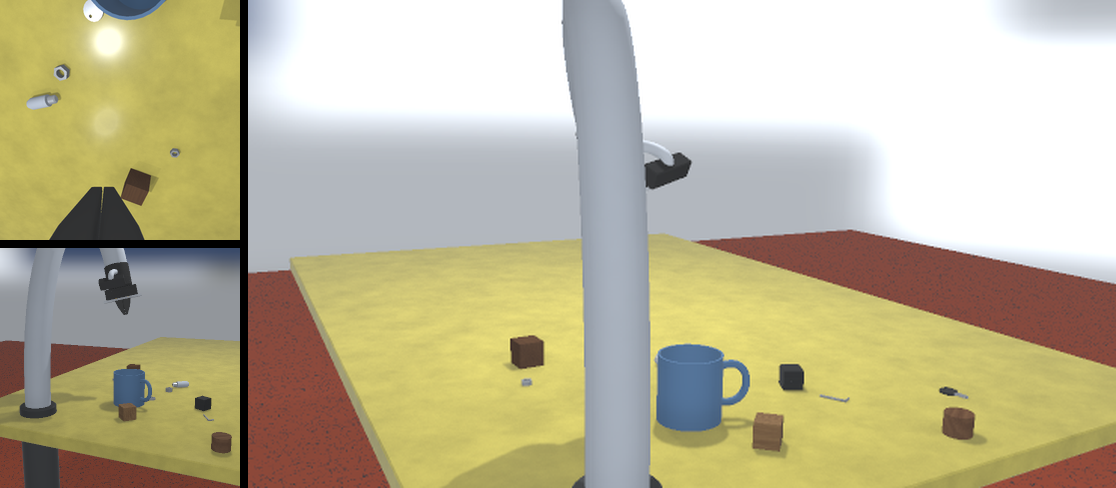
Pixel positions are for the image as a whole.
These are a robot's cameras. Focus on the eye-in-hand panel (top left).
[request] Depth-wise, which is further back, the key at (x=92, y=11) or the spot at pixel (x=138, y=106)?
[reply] The spot at pixel (x=138, y=106)
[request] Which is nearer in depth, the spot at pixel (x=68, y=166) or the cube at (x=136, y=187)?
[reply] The cube at (x=136, y=187)
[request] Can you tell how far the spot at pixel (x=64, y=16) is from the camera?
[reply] 29.8 centimeters
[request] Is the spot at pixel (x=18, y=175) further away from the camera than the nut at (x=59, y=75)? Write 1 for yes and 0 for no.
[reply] 1
